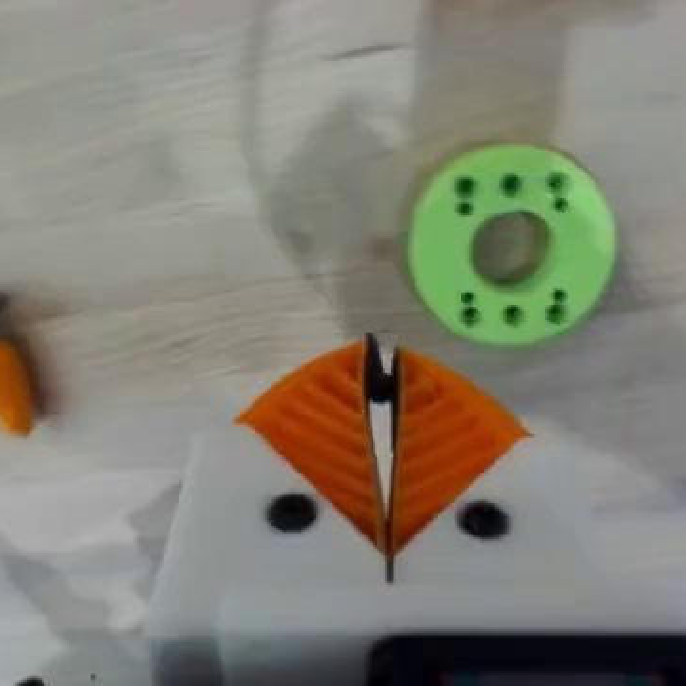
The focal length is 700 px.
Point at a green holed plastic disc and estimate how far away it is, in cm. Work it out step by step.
Position in the image: (504, 180)
Endpoints: (408, 245), (616, 245)
Size in the image = 616 − 408 = 208 px
Real size ≈ 8.9 cm
Distance = focal length × real size / size in the image = 700 × 8.9 / 208 = 30.0 cm
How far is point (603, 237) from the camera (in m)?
0.298
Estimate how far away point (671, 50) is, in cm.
28.7
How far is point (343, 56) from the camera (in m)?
0.297
